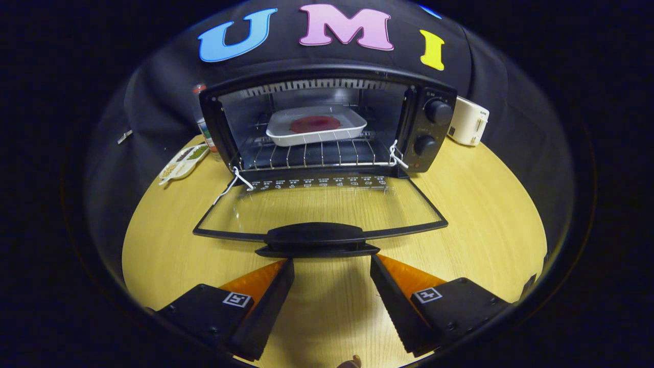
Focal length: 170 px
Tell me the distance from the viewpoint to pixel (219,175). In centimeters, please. About 28.6 centimeters.
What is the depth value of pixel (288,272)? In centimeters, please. About 13.0 centimeters.
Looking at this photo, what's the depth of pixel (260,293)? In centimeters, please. About 8.0 centimeters.
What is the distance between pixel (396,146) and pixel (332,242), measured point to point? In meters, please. About 0.178 meters.
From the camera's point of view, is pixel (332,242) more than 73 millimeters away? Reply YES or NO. YES.
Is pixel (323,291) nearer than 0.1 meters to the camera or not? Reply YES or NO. NO.
